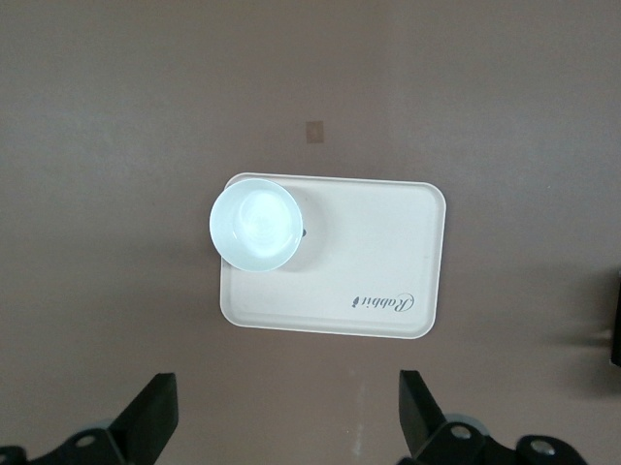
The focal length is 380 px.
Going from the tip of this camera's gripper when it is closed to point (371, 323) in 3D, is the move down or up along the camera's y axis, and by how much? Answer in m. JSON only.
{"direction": "down", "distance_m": 0.061}

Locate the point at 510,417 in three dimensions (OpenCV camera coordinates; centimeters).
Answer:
(28.7, 26.3, 54.2)

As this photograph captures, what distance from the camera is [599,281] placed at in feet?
1.693

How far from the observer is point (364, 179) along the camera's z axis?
1.686ft

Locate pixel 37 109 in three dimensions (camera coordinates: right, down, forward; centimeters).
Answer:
(-39.3, -18.1, 53.1)

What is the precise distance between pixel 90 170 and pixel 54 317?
0.230 meters

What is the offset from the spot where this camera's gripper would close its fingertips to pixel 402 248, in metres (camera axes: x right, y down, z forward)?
(0.133, -0.046, 0.359)

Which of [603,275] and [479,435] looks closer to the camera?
[479,435]

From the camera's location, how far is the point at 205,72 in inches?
20.20

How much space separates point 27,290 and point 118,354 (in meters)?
0.167

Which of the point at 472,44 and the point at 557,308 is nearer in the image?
the point at 472,44

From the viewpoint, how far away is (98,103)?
0.525m

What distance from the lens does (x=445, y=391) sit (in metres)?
0.543

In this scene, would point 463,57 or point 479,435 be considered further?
point 463,57

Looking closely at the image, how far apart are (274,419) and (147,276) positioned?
285 mm

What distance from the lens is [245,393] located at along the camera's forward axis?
0.559 meters

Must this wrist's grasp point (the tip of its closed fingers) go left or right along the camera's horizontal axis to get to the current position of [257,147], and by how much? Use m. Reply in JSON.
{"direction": "left", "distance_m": 0.067}

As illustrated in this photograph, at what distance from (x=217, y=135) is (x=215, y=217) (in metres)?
0.123

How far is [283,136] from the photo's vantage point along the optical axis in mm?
517

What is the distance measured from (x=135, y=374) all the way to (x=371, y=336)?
0.359m

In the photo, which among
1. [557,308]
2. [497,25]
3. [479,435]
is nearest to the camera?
[479,435]

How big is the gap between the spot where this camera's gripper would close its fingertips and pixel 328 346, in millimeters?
394

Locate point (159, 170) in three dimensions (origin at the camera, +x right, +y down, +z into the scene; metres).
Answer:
(-0.218, -0.093, 0.531)

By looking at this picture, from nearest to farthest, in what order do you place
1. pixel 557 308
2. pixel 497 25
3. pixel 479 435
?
1. pixel 479 435
2. pixel 497 25
3. pixel 557 308

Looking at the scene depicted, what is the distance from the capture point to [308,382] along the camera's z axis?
0.552 metres

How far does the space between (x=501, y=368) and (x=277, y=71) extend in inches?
20.58

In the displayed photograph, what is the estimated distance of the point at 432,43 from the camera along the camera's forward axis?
49.4cm
